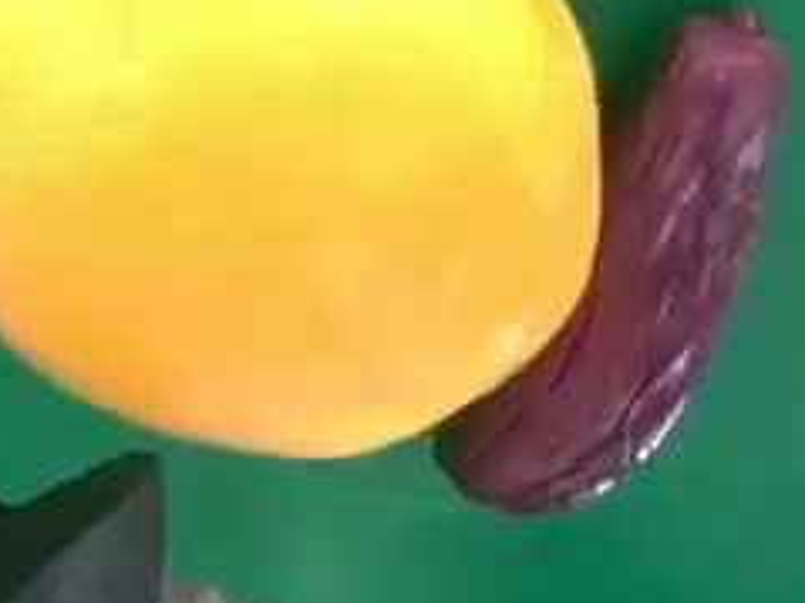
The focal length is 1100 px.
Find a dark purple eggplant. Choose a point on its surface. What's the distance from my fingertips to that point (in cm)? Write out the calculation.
Where the fingertips would meet: at (526, 503), depth ≈ 10.9 cm
Dark purple eggplant: at (634, 277), depth ≈ 10.5 cm
Forward = object depth - fingertip depth = 10.5 - 10.9 = -0.4 cm
Right of the fingertips ≈ 1.0 cm
Down from the fingertips ≈ -2.2 cm
Total distance = √(forward² + right² + down²) = √((-0.4)² + 1.0² + (-2.2)²) = 2.4 cm
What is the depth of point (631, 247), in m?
0.104
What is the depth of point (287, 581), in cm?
17.5
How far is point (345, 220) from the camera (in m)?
0.076
